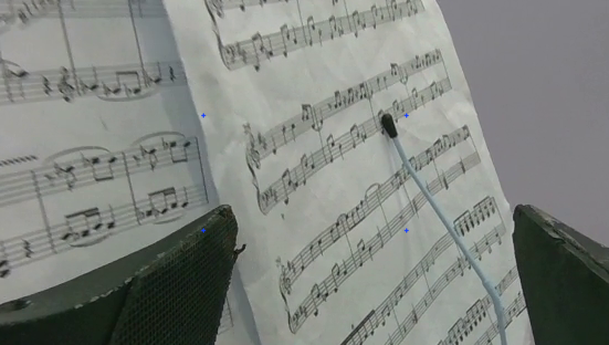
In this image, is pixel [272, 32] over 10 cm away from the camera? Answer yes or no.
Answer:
Yes.
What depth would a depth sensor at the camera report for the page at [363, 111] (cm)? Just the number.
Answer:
23.8
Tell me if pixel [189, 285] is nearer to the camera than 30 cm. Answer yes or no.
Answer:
Yes.
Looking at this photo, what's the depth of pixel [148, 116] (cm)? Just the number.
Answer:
15.6
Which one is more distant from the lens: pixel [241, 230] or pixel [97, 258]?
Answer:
pixel [241, 230]
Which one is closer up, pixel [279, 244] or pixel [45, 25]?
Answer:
pixel [45, 25]
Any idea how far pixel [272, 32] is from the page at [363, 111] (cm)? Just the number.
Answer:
6.6
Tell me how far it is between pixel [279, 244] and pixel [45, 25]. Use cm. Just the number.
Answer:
10.6
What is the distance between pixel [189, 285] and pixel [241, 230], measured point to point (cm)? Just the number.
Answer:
6.2
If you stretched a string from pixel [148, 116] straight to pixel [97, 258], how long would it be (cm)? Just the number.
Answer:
4.4
